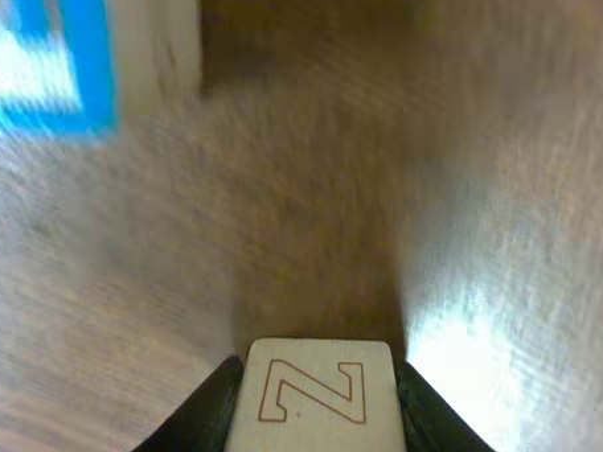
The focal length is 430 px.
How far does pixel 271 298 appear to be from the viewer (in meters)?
0.090

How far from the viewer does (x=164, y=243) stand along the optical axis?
0.086 meters

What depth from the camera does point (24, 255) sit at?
0.090 m

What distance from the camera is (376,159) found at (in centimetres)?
7.6

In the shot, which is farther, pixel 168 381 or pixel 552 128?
pixel 168 381

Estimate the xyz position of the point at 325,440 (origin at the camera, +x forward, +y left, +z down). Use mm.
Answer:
(70, -4, 35)

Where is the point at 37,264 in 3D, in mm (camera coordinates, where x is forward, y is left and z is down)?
(91, 55, 8)

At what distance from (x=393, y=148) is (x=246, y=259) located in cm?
3.6

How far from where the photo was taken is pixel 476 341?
0.090m

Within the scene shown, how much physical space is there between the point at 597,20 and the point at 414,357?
7.0 centimetres

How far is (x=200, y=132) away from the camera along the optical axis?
77 millimetres

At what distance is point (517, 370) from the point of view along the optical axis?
0.093 metres

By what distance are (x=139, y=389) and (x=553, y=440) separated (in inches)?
3.93

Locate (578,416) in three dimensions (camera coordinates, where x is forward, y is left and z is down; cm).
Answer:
(9.7, -6.4, 4.4)

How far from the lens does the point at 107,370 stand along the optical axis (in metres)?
0.101

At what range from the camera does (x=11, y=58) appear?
0.044 metres

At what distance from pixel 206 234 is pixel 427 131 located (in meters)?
0.046

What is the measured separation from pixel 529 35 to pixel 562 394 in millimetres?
77

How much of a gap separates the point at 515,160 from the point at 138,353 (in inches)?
3.48

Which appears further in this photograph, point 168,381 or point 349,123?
point 168,381

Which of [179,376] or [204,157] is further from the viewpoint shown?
[179,376]
